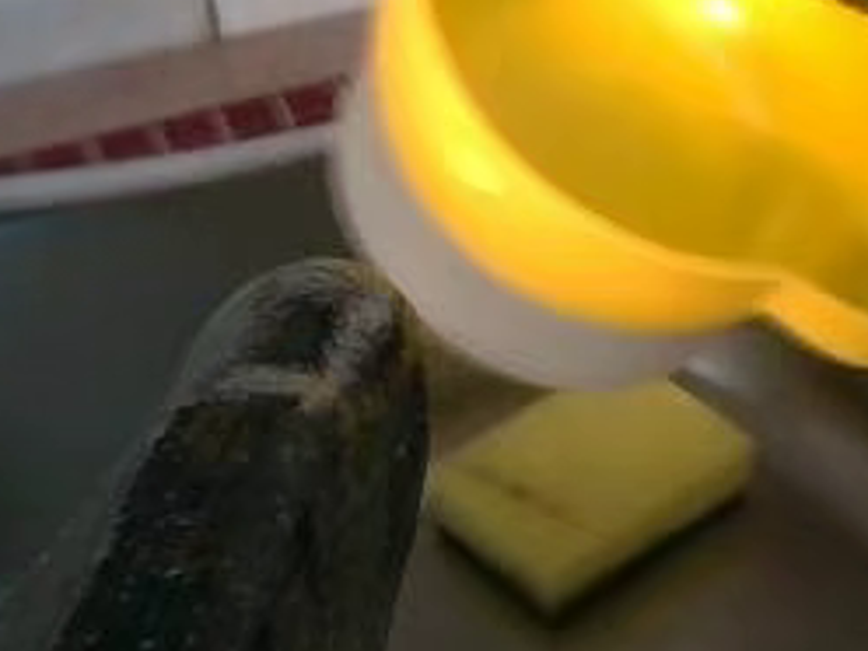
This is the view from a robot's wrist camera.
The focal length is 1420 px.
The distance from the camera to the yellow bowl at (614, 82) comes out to 28.0 centimeters.
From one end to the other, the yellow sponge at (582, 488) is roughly 9.8 centimeters.
